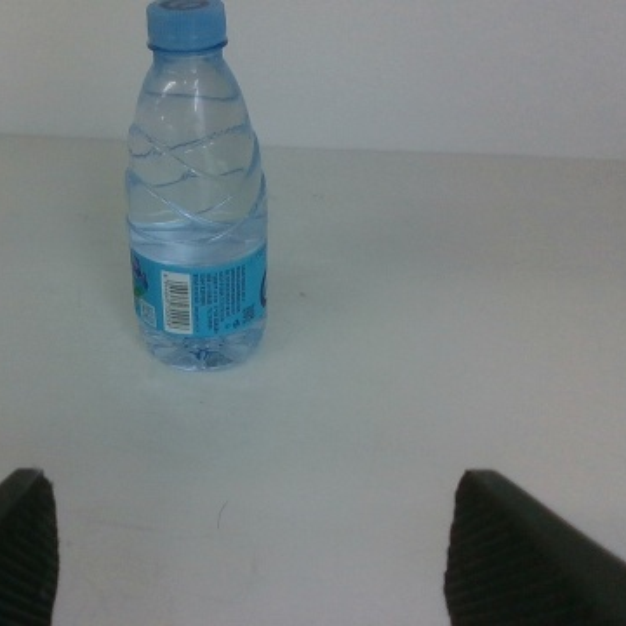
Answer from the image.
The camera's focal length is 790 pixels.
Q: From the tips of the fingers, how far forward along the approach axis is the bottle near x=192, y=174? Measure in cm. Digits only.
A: 23.1
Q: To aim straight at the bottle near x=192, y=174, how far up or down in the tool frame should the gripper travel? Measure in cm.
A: up by 1.1
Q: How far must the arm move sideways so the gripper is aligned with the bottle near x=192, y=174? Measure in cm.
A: left by 1.6
